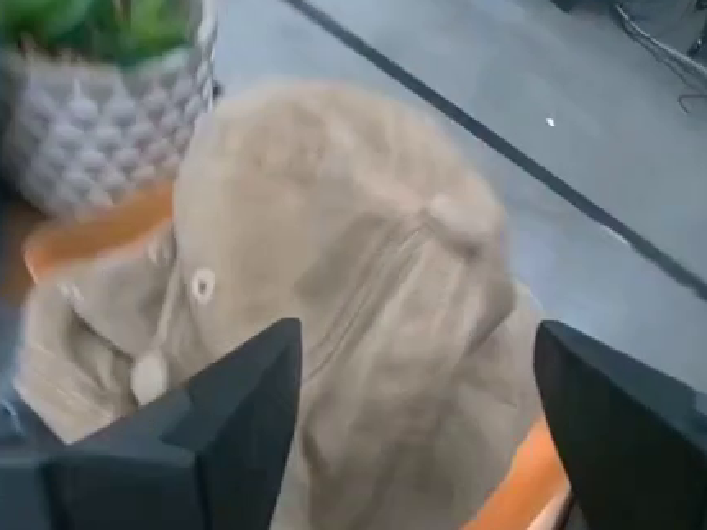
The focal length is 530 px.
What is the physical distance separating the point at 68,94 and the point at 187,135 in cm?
7.1

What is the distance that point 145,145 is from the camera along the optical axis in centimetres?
28.7

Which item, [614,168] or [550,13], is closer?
[614,168]

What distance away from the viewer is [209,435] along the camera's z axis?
0.204 ft

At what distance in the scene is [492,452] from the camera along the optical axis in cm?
15.6

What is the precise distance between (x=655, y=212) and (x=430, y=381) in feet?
6.69

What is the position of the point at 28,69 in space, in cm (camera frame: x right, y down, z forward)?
(-14.4, -8.7, 23.9)

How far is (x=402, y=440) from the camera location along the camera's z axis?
0.14 m

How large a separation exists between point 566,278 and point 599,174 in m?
0.54

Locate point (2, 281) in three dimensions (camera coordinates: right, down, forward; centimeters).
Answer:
(-20.1, 0.9, 31.0)

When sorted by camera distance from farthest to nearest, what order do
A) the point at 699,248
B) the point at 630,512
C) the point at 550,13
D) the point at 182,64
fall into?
the point at 550,13
the point at 699,248
the point at 182,64
the point at 630,512

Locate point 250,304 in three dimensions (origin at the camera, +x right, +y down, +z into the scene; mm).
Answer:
(-29, 11, 152)

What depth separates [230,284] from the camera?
0.503 ft

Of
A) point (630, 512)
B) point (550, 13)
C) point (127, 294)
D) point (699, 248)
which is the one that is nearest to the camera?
point (630, 512)

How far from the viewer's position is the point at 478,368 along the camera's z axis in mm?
155

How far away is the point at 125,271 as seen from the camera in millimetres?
222

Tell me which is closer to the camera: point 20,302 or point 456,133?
point 20,302

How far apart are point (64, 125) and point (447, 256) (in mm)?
212

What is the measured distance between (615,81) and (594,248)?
1009mm

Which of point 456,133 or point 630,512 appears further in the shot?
point 456,133

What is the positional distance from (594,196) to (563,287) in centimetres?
45.8

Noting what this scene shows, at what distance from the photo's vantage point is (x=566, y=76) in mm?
2183

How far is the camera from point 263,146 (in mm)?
161
